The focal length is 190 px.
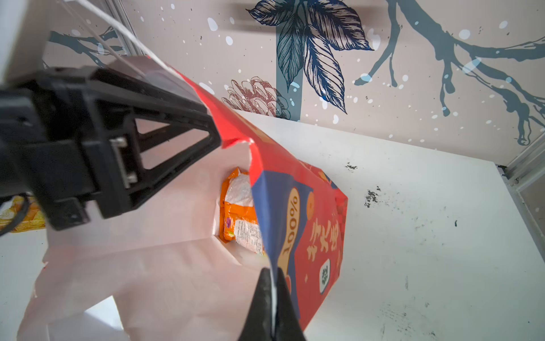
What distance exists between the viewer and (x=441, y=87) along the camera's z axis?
45.0 cm

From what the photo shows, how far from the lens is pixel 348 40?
467 mm

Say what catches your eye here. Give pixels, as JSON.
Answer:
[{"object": "paper bag", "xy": [309, 236]}]

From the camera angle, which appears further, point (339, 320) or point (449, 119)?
point (449, 119)

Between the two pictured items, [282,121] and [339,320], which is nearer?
[339,320]

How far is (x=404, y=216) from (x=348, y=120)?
30.1 centimetres

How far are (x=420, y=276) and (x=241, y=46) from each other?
2.185 feet

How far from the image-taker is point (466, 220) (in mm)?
385

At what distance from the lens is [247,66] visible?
606 mm

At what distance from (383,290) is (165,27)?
0.872 meters

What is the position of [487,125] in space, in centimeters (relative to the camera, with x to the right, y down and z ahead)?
(51.7, -9.4, 45.6)

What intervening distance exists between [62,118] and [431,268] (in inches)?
19.03

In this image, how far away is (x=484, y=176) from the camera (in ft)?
1.492

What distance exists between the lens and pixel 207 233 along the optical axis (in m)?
0.347

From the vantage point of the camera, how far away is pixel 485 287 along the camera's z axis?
1.009ft

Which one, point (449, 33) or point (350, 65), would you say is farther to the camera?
point (350, 65)

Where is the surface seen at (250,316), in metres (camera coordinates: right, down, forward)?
(-0.007, 0.047, 0.065)

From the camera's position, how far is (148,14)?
2.027 ft
